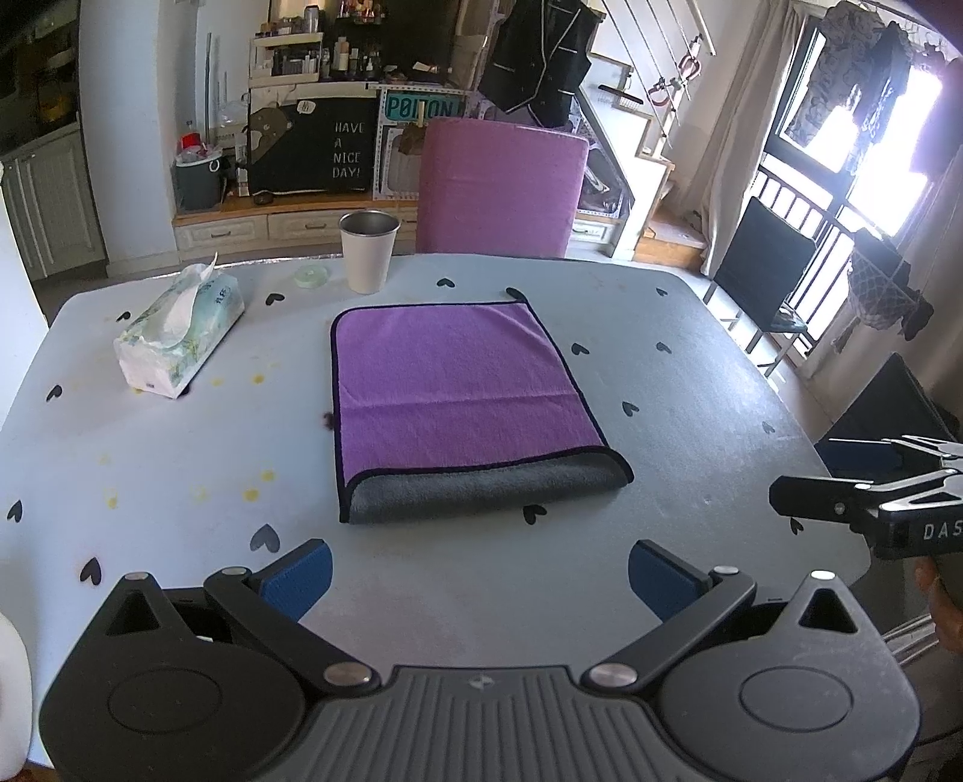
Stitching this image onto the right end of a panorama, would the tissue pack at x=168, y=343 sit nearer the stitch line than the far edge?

yes

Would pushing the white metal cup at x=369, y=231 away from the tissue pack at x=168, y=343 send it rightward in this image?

yes

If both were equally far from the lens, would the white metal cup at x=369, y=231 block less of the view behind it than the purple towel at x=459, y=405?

yes

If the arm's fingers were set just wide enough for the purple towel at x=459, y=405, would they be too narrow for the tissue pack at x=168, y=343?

no

